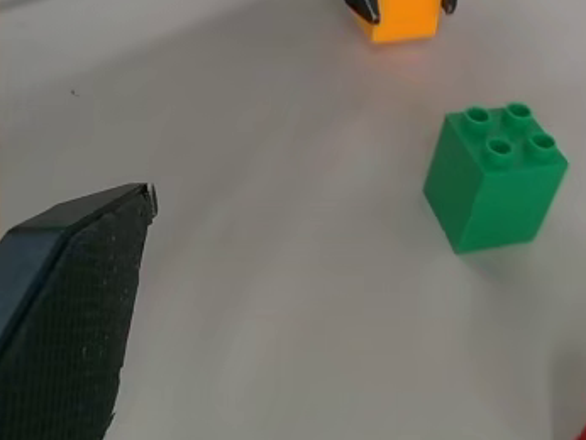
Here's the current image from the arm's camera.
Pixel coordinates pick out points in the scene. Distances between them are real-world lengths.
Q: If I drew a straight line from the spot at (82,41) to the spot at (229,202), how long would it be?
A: 114mm
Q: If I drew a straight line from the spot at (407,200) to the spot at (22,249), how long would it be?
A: 180mm
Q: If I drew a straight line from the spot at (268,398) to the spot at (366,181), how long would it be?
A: 91mm
